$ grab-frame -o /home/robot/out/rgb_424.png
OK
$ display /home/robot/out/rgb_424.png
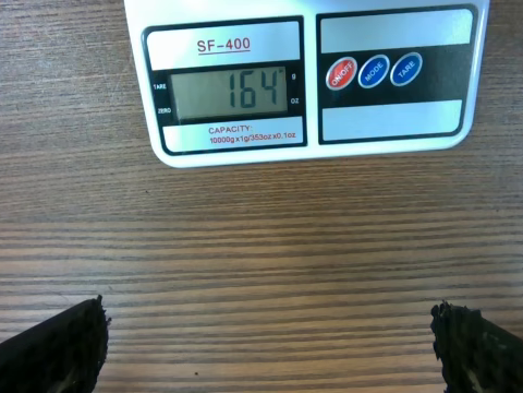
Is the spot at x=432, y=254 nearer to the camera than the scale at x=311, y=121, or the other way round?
the scale at x=311, y=121
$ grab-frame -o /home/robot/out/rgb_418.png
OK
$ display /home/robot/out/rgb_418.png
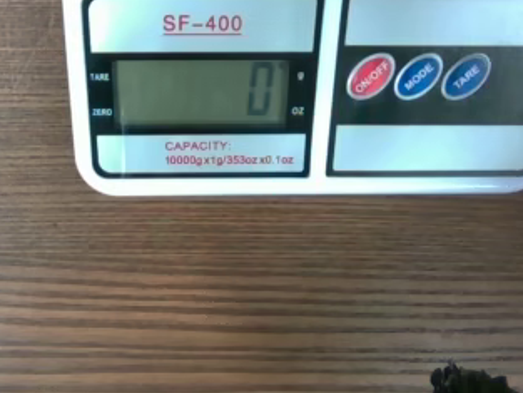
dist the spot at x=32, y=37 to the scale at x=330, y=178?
105 mm
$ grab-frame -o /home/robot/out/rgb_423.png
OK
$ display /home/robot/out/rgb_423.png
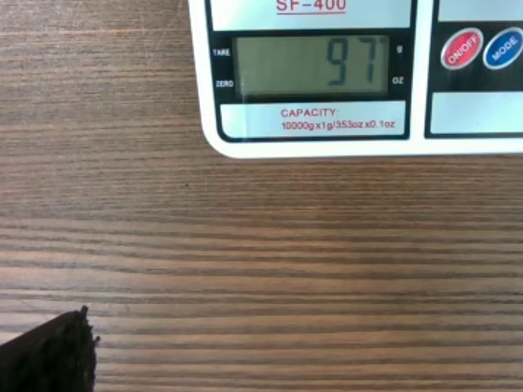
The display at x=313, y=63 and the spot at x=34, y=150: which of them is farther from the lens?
the spot at x=34, y=150
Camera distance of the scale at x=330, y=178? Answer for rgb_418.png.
176 mm
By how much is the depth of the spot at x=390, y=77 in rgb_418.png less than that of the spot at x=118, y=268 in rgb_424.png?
38 mm
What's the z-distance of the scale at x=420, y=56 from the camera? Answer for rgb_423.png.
152 mm
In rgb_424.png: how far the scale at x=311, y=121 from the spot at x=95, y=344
120 mm
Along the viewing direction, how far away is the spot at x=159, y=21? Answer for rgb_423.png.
178 mm
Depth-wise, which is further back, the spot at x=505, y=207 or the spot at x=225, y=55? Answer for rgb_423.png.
the spot at x=505, y=207
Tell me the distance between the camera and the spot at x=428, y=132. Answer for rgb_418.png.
175 mm
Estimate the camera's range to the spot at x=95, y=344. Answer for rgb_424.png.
93 mm
